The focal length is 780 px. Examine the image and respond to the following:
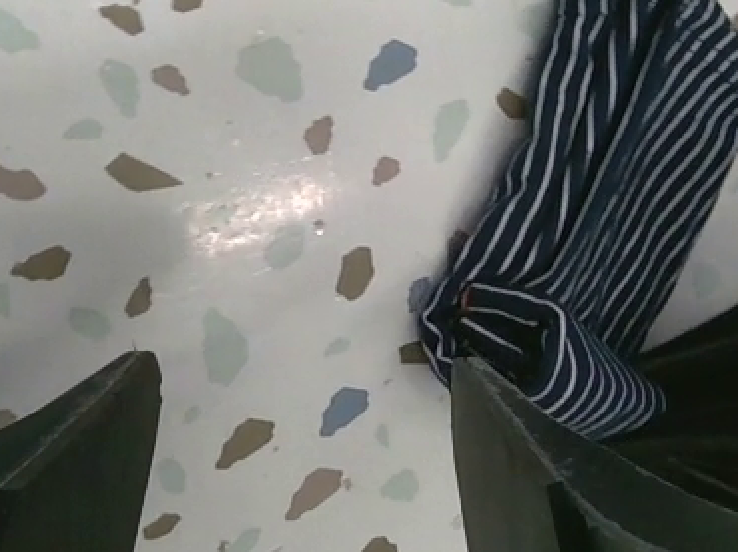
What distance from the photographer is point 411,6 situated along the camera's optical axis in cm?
21.9

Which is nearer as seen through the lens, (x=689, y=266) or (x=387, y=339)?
(x=387, y=339)

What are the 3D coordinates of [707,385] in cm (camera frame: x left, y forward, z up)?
(-10.9, 25.4, -3.5)

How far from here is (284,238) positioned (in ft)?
0.699

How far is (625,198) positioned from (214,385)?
15.5 centimetres

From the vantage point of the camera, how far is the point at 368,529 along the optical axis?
0.253 meters

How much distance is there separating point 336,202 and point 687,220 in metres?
0.149

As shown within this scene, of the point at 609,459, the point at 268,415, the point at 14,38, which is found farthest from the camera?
the point at 268,415

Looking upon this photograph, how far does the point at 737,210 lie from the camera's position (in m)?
0.324

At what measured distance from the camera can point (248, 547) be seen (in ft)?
0.752

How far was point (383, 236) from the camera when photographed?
231 millimetres

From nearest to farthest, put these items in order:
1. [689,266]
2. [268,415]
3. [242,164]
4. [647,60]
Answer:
[242,164] < [268,415] < [647,60] < [689,266]

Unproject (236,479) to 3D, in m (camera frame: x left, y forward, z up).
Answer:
(0.038, 0.222, -0.058)

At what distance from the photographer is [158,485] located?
209 millimetres

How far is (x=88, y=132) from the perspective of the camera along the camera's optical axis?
0.179 m

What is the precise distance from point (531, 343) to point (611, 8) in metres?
0.113

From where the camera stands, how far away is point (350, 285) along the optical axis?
228 millimetres

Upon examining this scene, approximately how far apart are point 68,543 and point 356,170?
0.467 feet

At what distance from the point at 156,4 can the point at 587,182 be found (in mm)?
147

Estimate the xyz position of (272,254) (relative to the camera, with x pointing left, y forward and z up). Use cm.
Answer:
(2.7, 21.2, 0.6)

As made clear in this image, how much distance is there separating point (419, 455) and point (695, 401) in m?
0.091

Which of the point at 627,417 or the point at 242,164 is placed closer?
the point at 242,164

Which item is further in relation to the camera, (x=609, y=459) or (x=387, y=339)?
(x=387, y=339)
